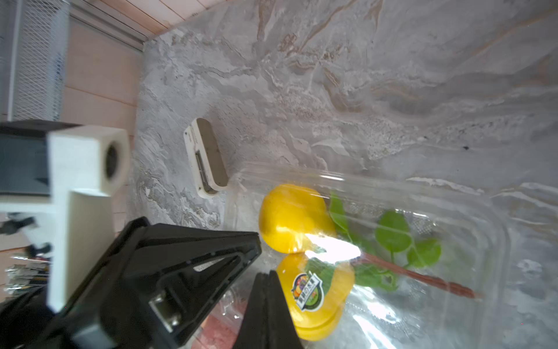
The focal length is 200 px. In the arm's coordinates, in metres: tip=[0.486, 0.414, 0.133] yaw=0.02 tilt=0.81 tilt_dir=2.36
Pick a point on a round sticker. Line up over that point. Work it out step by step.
Round sticker: at (307, 291)
Going straight down, the gripper lands at: (315, 253)
Error right in the image ≈ 0.000 m
Error up in the image ≈ -0.020 m
Image right, in the arm's axes = (cos(yaw), sin(yaw)) = (cos(0.02), sin(0.02)) = (1.000, 0.020)
Image up, in the arm's axes = (-sin(yaw), cos(yaw)) = (-0.020, 1.000)
Move = error right × image right + error up × image up = 0.000 × (1.000, 0.020) + (-0.020) × (-0.020, 1.000) = (0.000, -0.020) m
New position = tip + move = (0.486, 0.414) + (0.000, -0.020) = (0.486, 0.394) m
Length of the move = √(0.000² + (-0.020)²) = 0.02000 m
Lined up before the move (within 0.02 m)? 0.02000 ≥ 0.02, so no
